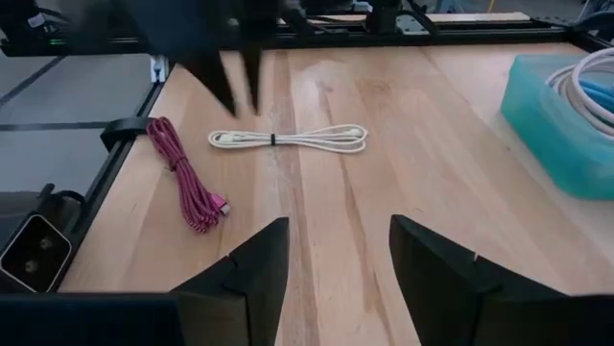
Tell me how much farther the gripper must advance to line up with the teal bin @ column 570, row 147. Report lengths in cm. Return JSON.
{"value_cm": 18.7}

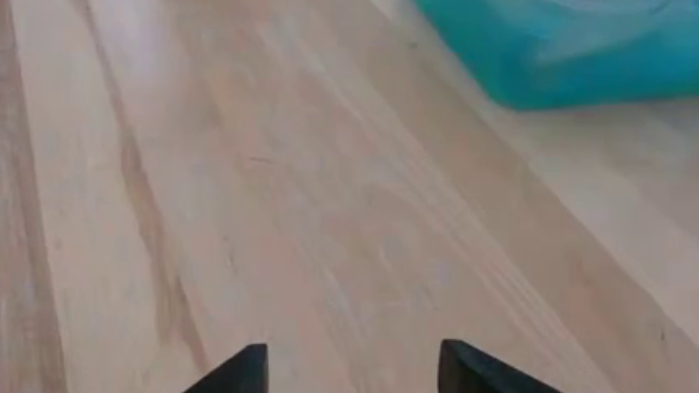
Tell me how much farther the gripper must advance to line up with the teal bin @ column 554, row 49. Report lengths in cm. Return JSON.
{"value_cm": 21.4}

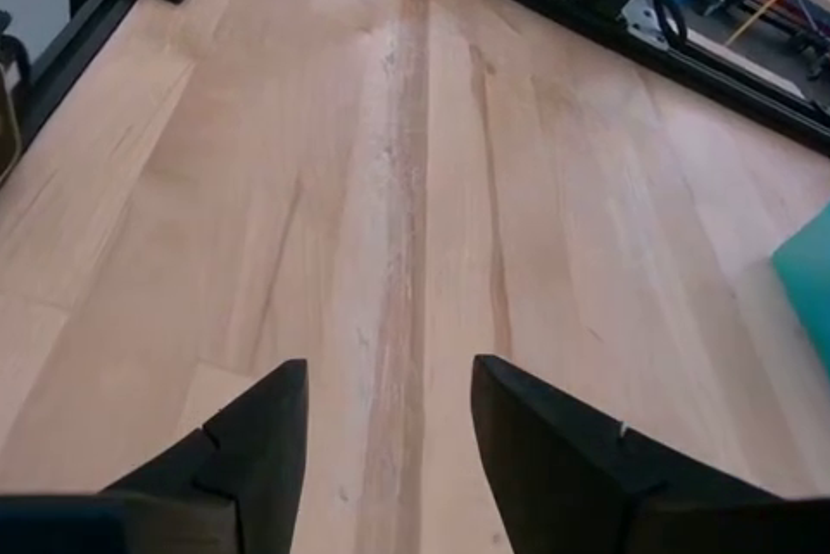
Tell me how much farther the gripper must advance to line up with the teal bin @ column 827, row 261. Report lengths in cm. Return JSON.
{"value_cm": 27.2}

